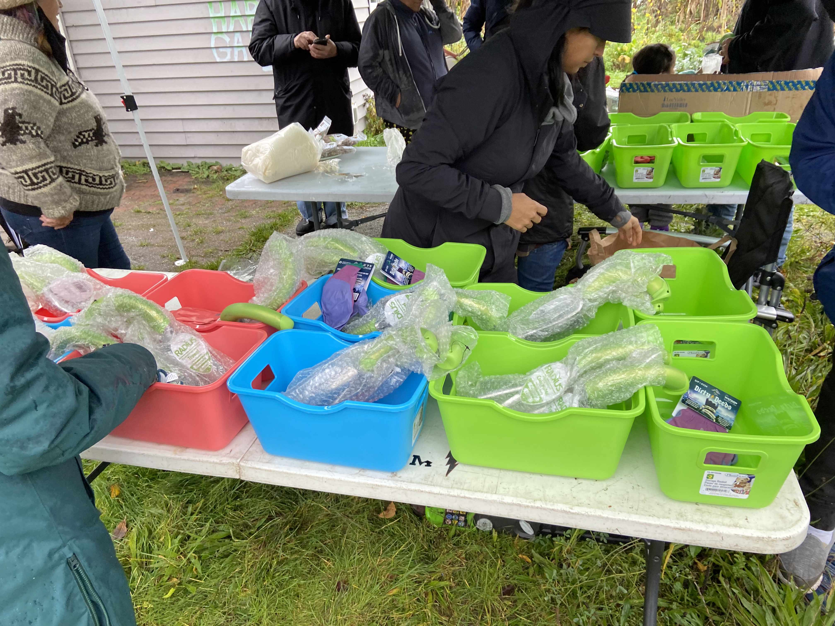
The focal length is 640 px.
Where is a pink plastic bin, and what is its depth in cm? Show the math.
Pixel: (194, 403)
Edges: (139, 440), (266, 336)
Size in the image = sqrt((266 - 139)^2 + (440 - 336)^2) = 164 px
True size: about 28.1 cm
Distance = focal length * true size / size in the image = 640 * 28.1 / 164 = 109.7 cm
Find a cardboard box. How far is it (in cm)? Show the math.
Pixel: (720, 93)
Edges: (619, 98), (813, 89)
Size in the image = sqrt((813 - 619)^2 + (98 - 89)^2) = 194 px
True size: about 83.1 cm
Distance = focal length * true size / size in the image = 640 * 83.1 / 194 = 274.1 cm
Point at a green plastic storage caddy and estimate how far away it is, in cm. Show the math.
Pixel: (533, 432)
Edges: (429, 389), (623, 447)
Size in the image = sqrt((623 - 429)^2 + (447 - 389)^2) = 202 px
True size: about 31.2 cm
Distance = focal length * true size / size in the image = 640 * 31.2 / 202 = 98.9 cm
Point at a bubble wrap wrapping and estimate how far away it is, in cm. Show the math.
Pixel: (577, 375)
Edges: (458, 395), (667, 355)
Size in the image = sqrt((667 - 458)^2 + (395 - 355)^2) = 213 px
True size: about 33.2 cm
Distance = focal length * true size / size in the image = 640 * 33.2 / 213 = 99.8 cm
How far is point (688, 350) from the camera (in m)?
1.118
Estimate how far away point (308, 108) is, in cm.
318.4
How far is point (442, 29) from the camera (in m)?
2.875
